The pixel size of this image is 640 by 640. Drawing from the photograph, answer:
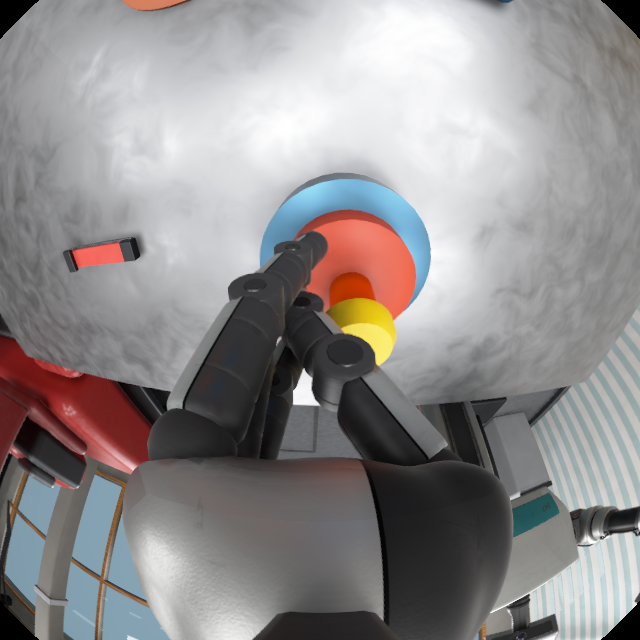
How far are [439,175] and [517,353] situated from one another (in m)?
0.360

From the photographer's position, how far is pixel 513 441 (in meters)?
1.863

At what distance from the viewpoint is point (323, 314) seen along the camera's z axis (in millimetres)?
105

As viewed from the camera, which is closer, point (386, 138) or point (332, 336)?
point (332, 336)

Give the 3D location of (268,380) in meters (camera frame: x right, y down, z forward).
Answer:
(-0.018, 0.021, 0.085)

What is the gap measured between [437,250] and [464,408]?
2.668 feet

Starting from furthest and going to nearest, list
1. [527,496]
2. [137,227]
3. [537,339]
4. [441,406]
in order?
[441,406], [527,496], [537,339], [137,227]

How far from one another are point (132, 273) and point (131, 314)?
0.082m

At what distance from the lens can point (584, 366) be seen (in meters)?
0.418

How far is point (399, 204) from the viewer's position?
18.9 centimetres

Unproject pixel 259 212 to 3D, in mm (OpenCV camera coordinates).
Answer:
(-62, -111, 244)

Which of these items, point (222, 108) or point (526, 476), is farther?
point (526, 476)

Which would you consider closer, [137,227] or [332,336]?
[332,336]

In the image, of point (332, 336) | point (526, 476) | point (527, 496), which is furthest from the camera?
point (526, 476)

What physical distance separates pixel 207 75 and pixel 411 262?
26.1 centimetres

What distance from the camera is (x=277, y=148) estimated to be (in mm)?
202

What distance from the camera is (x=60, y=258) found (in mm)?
259

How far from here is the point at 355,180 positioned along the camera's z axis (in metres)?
0.179

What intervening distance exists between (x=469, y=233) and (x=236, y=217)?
25.9 centimetres

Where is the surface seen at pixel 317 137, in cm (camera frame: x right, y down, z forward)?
(-0.2, -16.9, 19.6)

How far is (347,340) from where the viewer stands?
90 mm

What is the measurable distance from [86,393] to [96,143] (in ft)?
4.473

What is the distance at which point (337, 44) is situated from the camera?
13.3cm
